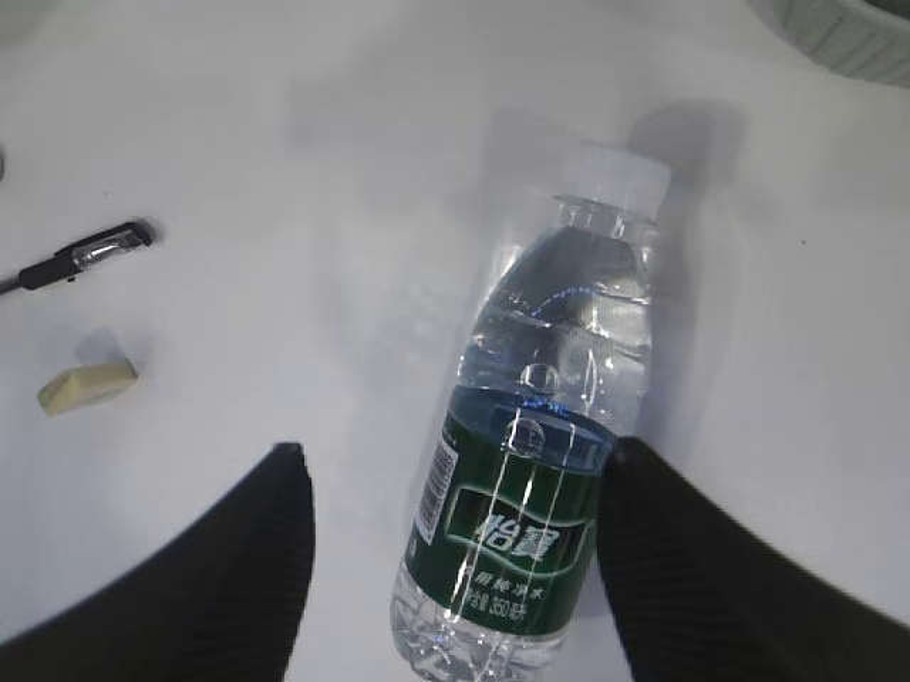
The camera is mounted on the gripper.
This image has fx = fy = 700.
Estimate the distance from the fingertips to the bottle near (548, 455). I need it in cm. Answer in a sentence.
The straight-line distance between the gripper tips and the bottle near (548, 455) is 9.1 cm.
